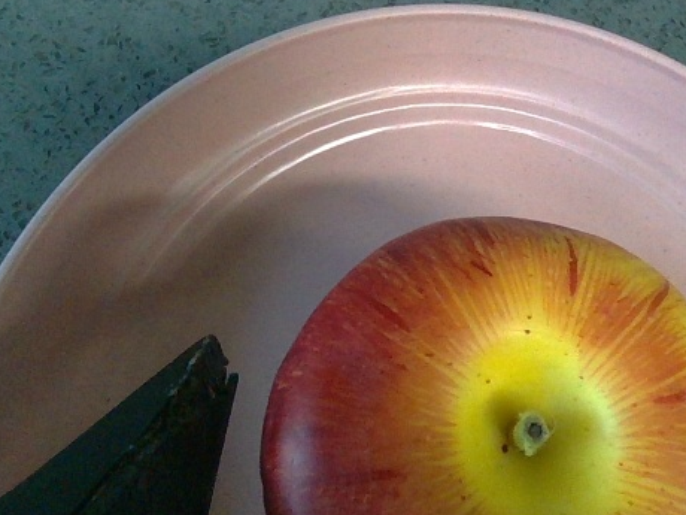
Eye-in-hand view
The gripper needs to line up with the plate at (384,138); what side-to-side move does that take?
About 0.015m left, I think.
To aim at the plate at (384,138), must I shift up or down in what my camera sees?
Head up to aim at the plate at (384,138).
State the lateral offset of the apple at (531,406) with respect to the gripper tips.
0.006m right to line up with the apple at (531,406).
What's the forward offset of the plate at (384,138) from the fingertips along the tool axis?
That'd be 0.061m.
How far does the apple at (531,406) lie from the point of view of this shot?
0.072m, roughly.
